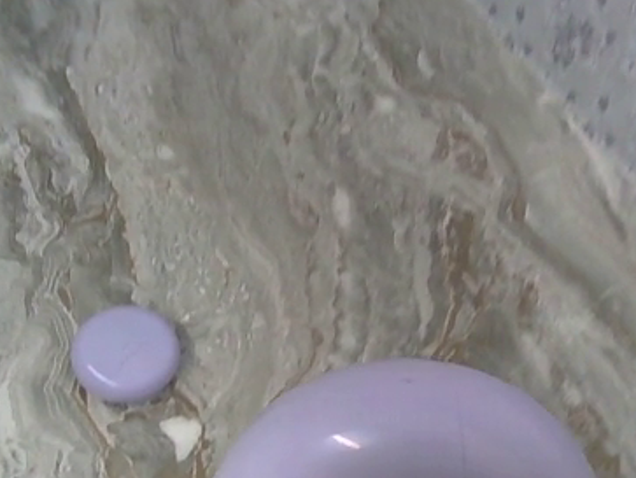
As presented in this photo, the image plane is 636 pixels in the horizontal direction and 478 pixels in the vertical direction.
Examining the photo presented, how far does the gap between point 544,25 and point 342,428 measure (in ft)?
1.985

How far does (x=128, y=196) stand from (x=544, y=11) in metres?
0.402

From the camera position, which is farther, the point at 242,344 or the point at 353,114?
the point at 353,114

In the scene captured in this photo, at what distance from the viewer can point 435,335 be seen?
0.409 m

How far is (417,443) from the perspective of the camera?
6.7 centimetres

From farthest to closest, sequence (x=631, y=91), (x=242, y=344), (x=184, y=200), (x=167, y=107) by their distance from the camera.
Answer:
1. (x=631, y=91)
2. (x=167, y=107)
3. (x=184, y=200)
4. (x=242, y=344)

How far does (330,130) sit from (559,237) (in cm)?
18.4

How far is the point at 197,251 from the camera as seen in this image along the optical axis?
0.401 m

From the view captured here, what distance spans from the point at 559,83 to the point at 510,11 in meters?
0.084

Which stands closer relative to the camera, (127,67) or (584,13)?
(127,67)

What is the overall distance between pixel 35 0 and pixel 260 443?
482mm

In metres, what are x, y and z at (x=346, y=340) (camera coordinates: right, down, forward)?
(0.016, 0.058, 0.392)

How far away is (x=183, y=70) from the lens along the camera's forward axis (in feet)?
1.580

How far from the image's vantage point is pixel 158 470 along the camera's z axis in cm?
32.5

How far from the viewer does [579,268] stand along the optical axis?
474 mm

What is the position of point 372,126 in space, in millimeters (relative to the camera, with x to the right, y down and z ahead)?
(40, -81, 500)

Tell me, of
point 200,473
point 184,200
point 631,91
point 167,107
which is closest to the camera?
point 200,473

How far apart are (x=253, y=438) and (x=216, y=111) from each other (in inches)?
16.19

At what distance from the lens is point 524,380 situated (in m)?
0.407

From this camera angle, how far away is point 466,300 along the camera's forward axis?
43.1cm

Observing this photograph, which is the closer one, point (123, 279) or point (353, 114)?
point (123, 279)

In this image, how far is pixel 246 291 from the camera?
15.50 inches

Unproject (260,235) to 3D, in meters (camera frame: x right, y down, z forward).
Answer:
(-0.034, -0.002, 0.419)
